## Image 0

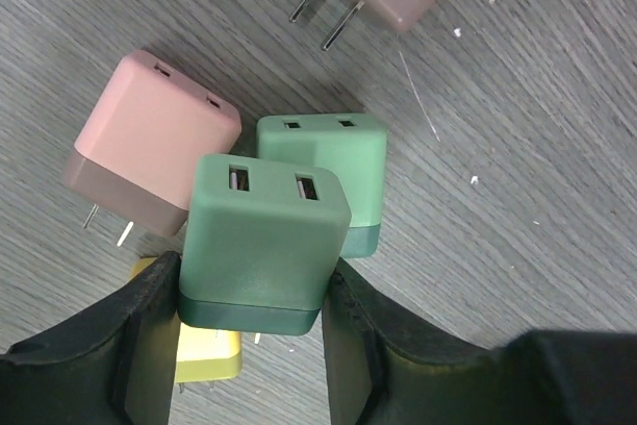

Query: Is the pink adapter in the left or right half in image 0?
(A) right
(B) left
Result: (B)
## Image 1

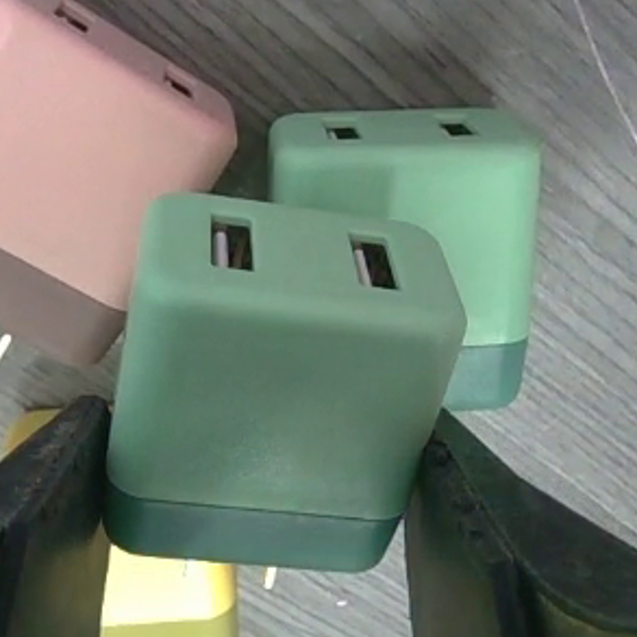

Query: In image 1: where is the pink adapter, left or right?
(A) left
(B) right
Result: (A)
